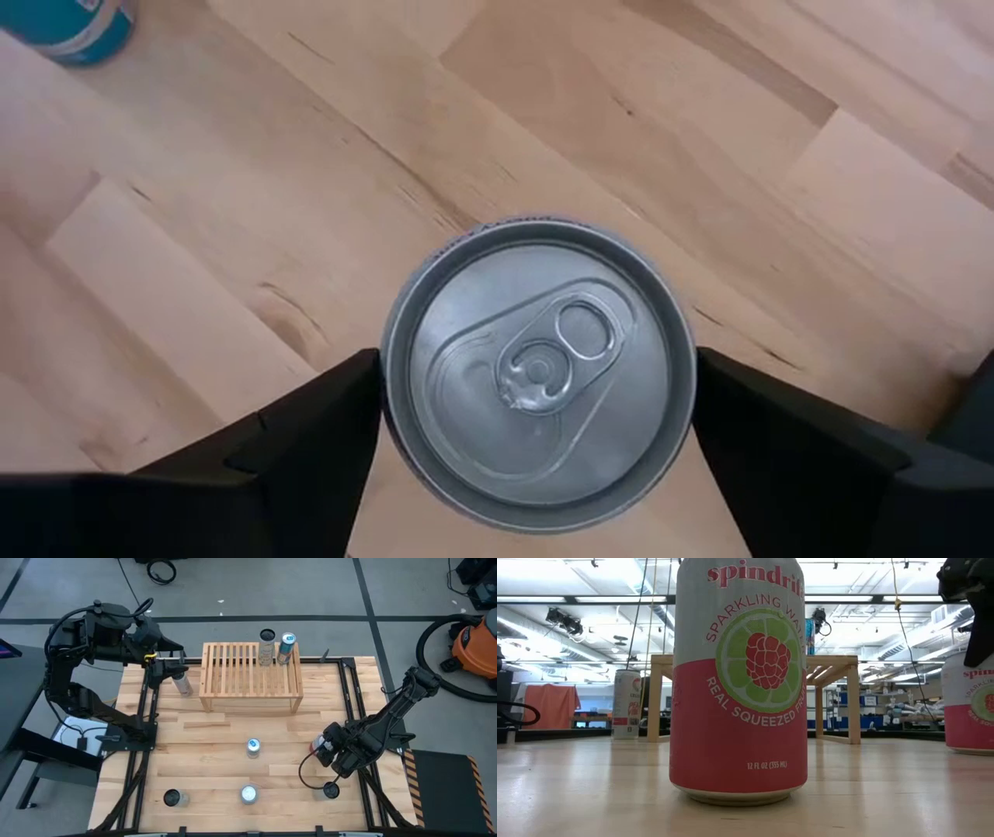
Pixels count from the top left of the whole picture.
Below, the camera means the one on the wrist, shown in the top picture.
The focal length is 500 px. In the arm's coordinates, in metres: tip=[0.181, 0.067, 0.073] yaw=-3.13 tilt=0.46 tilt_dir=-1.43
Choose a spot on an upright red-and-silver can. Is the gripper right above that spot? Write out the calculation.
Upright red-and-silver can: at (538, 372)
Where the gripper would land: (539, 367)
Gap right in the picture ≈ -0.001 m
Gap up in the picture ≈ 0.000 m
Picture right, in the arm's axes = (cos(yaw), sin(yaw)) = (cos(-3.13), sin(-3.13)) = (-1.000, -0.012)
Picture up, in the arm's axes = (-sin(yaw), cos(yaw)) = (0.012, -1.000)
Move = gap right * picture right + gap up * picture up = -0.001 * (-1.000, -0.012) + 0.000 * (0.012, -1.000) = (0.001, 0.000) m
Target = tip + move = (0.181, 0.067) + (0.001, 0.000) = (0.182, 0.067) m
Length of the move = sqrt(0.001^2 + 0.000^2) = 0.001 m
Lined up (within 0.02 m)? 0.001 < 0.02, so yes
